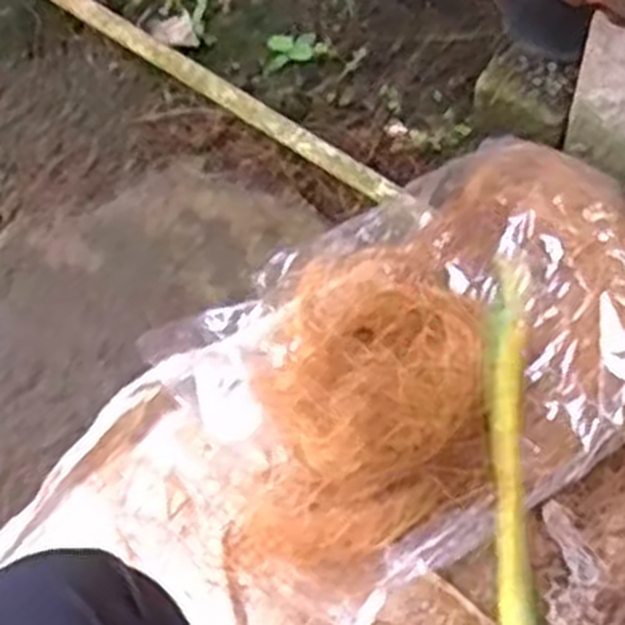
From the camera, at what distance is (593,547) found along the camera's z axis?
77.8cm

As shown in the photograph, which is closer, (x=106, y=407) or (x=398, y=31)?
(x=106, y=407)

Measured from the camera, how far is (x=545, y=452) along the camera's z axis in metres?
0.77

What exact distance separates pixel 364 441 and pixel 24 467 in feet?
0.98

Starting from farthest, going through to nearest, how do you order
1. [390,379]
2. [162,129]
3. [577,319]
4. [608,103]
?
[162,129] > [608,103] > [577,319] > [390,379]

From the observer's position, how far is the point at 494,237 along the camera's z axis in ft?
2.65

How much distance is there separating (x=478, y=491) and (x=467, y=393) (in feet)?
0.23

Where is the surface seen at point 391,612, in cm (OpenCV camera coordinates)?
(5.7, 21.5, 75.5)

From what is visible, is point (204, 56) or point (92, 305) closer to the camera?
point (92, 305)

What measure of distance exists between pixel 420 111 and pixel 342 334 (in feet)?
1.36

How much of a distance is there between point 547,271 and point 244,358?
240 mm

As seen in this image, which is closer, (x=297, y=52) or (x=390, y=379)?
(x=390, y=379)

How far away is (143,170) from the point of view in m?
1.01

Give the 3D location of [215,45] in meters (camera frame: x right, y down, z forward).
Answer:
(-0.104, -0.286, 1.112)

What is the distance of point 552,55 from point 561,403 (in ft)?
1.30

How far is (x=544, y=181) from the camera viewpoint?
33.56 inches

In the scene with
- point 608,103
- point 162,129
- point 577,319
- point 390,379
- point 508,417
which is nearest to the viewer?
point 508,417

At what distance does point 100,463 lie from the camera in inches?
32.62

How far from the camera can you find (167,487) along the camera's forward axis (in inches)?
30.89

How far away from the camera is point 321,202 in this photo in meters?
0.99

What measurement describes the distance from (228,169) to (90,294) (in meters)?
0.19

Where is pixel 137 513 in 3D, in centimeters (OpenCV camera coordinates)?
(-12.9, 14.8, 78.2)

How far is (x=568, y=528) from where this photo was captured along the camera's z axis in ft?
2.57
